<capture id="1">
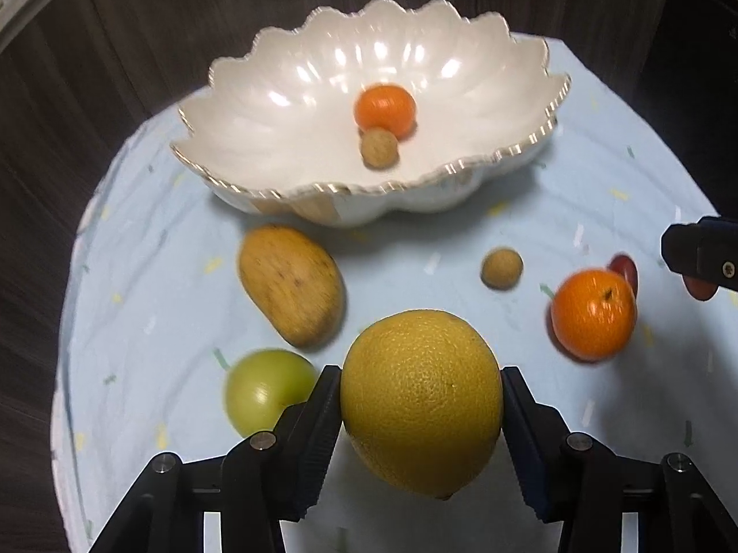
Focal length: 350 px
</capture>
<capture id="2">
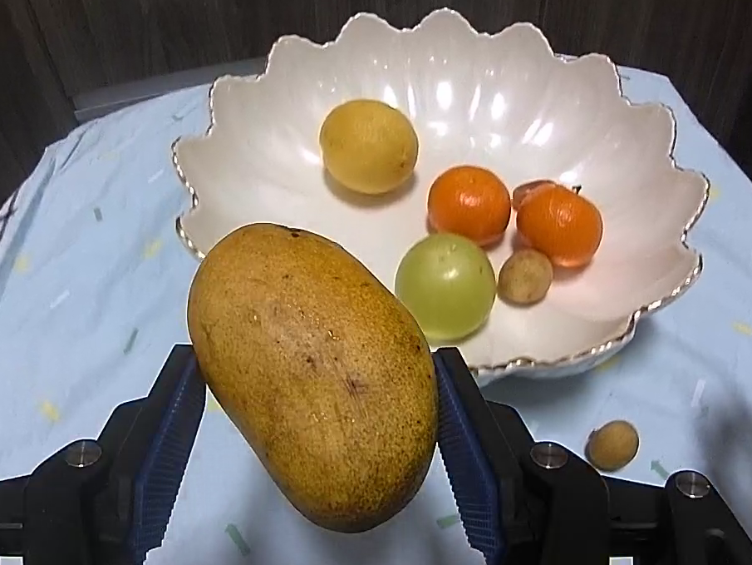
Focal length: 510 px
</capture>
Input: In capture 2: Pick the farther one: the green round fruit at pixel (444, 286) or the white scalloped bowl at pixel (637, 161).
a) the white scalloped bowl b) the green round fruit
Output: a)
